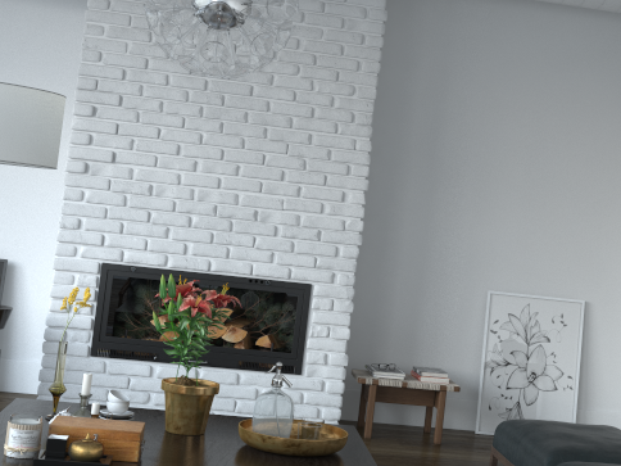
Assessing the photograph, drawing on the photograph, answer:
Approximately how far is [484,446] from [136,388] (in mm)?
2020

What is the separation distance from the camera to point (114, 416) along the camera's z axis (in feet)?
13.6

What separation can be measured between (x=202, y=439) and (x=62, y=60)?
3.56 metres

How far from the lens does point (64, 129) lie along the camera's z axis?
695 cm

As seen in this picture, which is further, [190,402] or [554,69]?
[554,69]

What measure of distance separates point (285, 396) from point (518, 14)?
392 centimetres

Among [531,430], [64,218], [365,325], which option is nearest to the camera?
[531,430]

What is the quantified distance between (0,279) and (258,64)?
10.9 ft

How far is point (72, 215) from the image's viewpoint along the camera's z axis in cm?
639

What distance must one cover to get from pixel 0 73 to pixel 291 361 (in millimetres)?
2442

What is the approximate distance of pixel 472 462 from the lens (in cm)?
615

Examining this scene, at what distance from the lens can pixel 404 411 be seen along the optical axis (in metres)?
7.12

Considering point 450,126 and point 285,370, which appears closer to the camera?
point 285,370

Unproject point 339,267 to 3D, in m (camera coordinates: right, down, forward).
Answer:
(0.17, 0.20, 6.48)

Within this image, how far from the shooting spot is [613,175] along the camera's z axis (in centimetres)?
720

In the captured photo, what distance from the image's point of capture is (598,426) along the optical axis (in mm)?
4722

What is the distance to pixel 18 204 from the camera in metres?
6.94

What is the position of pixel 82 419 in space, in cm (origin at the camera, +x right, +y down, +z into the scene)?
(-71, 59, 372)

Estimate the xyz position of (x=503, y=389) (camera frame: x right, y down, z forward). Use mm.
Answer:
(1208, 979, 7093)

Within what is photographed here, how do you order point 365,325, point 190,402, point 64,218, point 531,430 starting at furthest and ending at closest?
point 365,325, point 64,218, point 531,430, point 190,402

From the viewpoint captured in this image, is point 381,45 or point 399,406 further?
point 399,406

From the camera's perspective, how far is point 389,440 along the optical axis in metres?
6.55

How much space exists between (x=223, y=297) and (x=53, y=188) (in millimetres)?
3113
